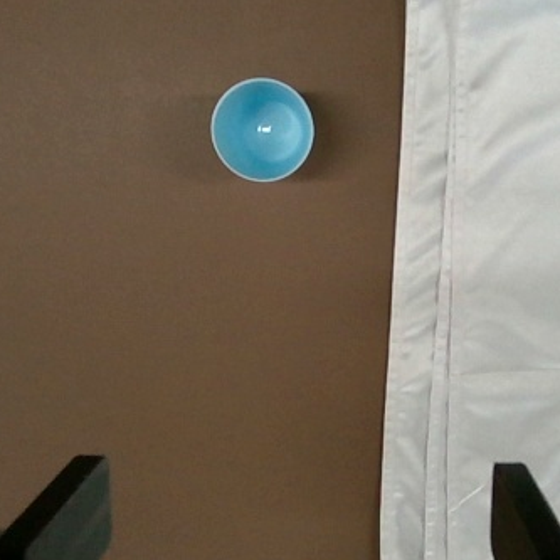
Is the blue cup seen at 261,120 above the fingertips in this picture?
Yes.
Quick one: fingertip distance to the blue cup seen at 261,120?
442 mm.
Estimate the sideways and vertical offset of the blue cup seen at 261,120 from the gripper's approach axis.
Left 62 mm, up 136 mm.
